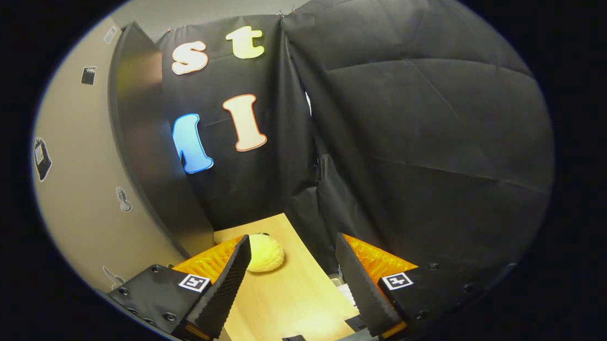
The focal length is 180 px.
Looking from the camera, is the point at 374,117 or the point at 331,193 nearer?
the point at 374,117

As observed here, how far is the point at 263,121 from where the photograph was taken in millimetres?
870

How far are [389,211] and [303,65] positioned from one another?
33.78 inches

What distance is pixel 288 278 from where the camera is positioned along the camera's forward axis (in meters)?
0.488

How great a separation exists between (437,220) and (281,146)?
83.6cm

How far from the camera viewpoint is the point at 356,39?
0.457 metres

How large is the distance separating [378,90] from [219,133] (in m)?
0.721

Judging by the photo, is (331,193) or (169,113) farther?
(331,193)

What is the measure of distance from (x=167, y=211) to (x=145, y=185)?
9.7 cm

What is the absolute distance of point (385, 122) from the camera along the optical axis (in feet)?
1.733

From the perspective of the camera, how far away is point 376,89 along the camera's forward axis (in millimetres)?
505

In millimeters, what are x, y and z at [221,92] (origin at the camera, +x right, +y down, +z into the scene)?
(-400, -438, 719)

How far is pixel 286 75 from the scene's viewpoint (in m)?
0.826

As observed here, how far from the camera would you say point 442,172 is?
418mm

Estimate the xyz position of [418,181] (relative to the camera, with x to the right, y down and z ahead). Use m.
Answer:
(0.386, 0.047, 0.495)

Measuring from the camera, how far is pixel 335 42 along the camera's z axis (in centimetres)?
53.2

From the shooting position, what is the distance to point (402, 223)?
0.587m

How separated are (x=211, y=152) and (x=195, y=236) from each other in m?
0.491

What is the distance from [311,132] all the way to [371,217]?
56.1 centimetres

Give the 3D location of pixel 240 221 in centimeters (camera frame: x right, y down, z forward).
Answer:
(-35.2, 33.3, 90.7)
